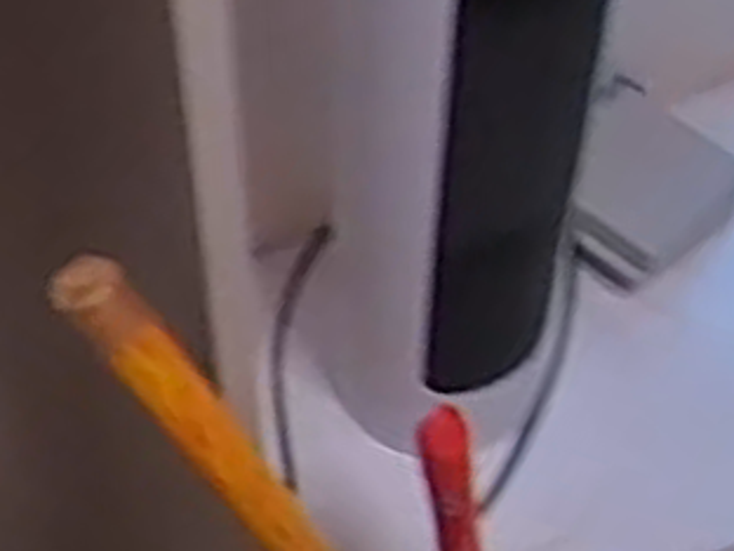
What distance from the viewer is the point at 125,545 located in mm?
1351

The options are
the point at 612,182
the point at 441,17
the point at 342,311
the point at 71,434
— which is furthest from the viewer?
the point at 71,434

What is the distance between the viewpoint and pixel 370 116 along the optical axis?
0.714 meters

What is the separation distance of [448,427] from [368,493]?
0.244 m

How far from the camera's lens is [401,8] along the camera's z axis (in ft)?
2.124

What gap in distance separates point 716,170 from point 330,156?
307 mm

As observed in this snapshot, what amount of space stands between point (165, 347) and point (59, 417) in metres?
0.617

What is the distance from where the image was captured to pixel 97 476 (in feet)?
4.144

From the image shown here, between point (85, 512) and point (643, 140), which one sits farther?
point (85, 512)

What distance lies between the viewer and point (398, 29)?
0.661 m

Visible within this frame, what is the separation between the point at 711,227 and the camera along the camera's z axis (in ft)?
3.077

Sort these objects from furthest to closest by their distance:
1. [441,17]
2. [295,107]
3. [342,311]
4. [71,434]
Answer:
1. [71,434]
2. [342,311]
3. [295,107]
4. [441,17]

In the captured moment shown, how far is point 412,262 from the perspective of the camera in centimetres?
79.3

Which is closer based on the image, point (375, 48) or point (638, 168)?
point (375, 48)

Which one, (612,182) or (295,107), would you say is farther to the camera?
(612,182)

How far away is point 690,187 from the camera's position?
0.931m

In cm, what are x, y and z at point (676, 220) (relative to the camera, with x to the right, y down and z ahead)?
(18.7, -3.4, 92.2)

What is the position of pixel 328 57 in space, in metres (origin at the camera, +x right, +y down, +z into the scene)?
(-0.017, -0.096, 0.686)

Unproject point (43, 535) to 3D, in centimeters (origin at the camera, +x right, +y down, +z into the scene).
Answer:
(-27.0, 21.8, 130.7)

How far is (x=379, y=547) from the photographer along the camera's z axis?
0.887m

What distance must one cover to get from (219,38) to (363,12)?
0.549 ft

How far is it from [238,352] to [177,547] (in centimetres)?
57.9

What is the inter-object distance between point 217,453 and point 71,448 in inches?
24.13
